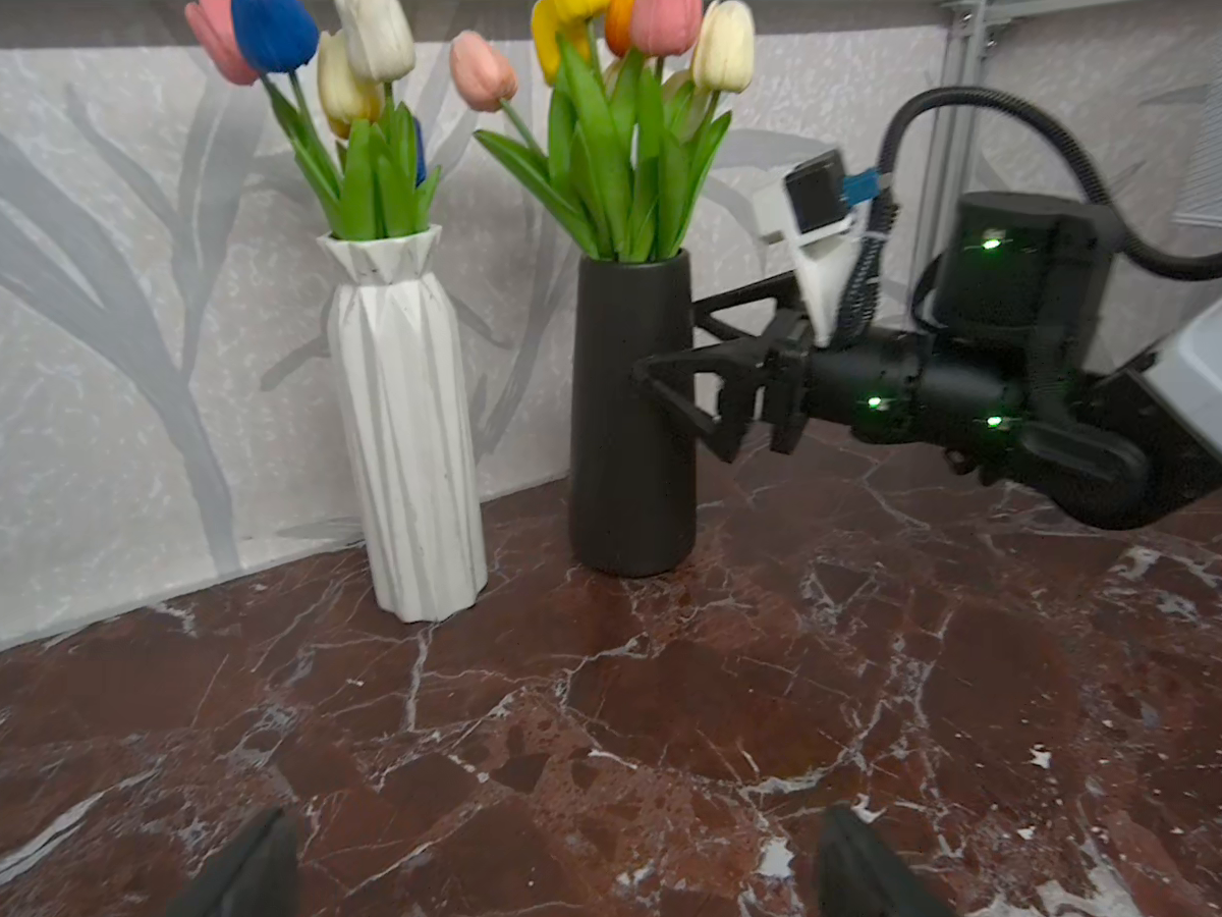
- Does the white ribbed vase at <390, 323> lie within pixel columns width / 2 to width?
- no
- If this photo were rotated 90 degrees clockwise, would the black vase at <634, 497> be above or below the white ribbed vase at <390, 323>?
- below
